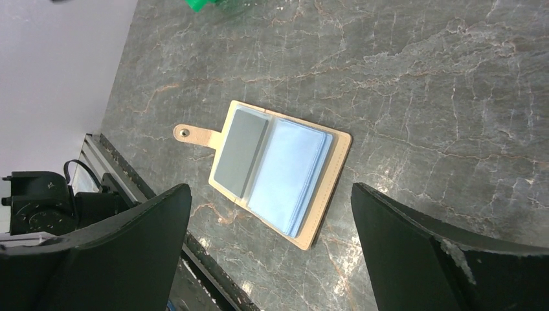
**Question:** Which of these two is further from the camera: the point at (476,25), the dark credit card at (241,152)?
**Answer:** The dark credit card at (241,152).

**Question:** I'd like to know the distance between the dark credit card at (241,152) and the point at (427,163). Roughly is fine.
**Answer:** 178 mm.

**Question:** I need to know which is nearer the camera, the point at (105,249) or the point at (427,163).
**Answer:** The point at (105,249).

**Question:** camera to the point at (410,167) distance pls
Roughly is fine.
**Answer:** 196 mm.

**Question:** The point at (214,78) vs the point at (540,166): is the first one nearer the camera?
**Answer:** No.

**Question:** How much distance separates the camera from the point at (316,54)? Roughly is fine.
**Answer:** 264 mm.

**Question:** What's the straight distance from the point at (476,25) over to the point at (214,78)? Roughly is fine.
**Answer:** 281 mm.

